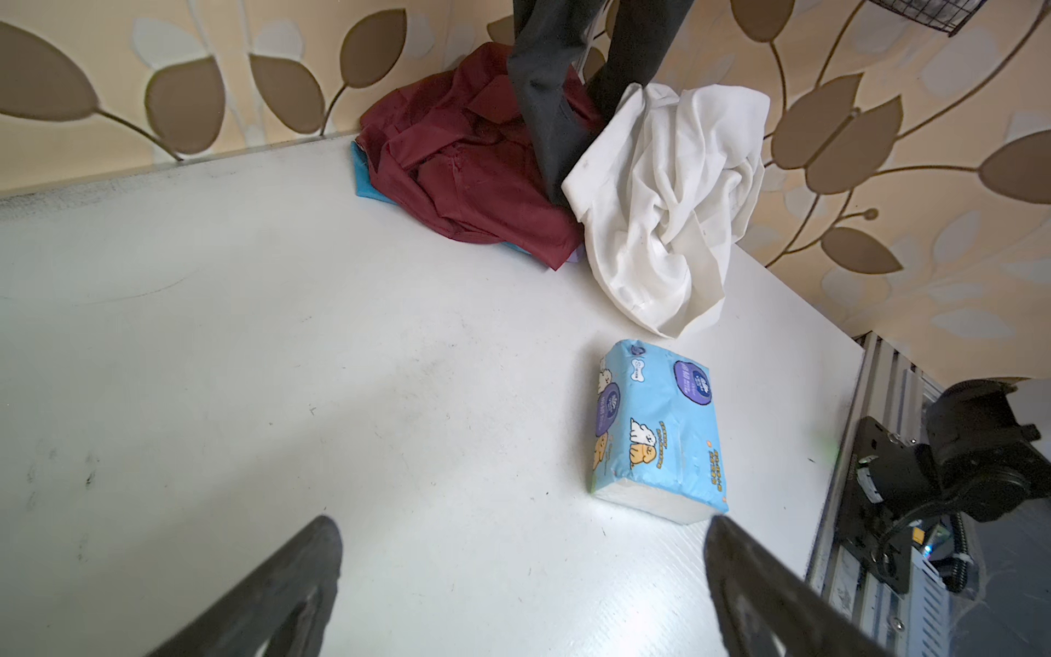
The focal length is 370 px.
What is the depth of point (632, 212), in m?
0.435
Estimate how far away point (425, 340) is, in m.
0.364
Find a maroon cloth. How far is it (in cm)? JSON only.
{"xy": [443, 140], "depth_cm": 49.3}
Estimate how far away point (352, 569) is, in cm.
25.0
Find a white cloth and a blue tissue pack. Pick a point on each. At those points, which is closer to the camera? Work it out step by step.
White cloth: at (662, 185), depth ≈ 42.5 cm
Blue tissue pack: at (658, 455), depth ≈ 29.4 cm
Depths: 29.4 < 42.5
Answer: blue tissue pack
